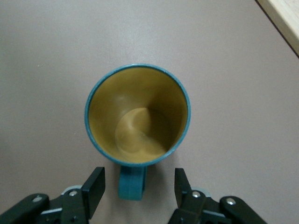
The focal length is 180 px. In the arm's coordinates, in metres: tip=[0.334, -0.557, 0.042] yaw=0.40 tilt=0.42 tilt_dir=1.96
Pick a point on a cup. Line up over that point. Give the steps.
Cup: at (138, 114)
Spot straight below the gripper: (139, 182)
Offset right in the image ~ -0.005 m
Offset up in the image ~ 0.081 m
Image right, in the arm's axes = (cos(yaw), sin(yaw)) = (cos(0.40), sin(0.40)) = (0.921, 0.389)
Image up, in the arm's axes = (-sin(yaw), cos(yaw)) = (-0.389, 0.921)
Move = offset right * image right + offset up * image up = -0.005 * (0.921, 0.389) + 0.081 * (-0.389, 0.921) = (-0.036, 0.073) m
Goal = tip + move = (0.334, -0.557) + (-0.036, 0.073) = (0.298, -0.484) m
Distance to move = sqrt((-0.036)**2 + 0.073**2) = 0.081 m
Lined up to begin with (within 0.02 m)? 0.081 >= 0.02, so no
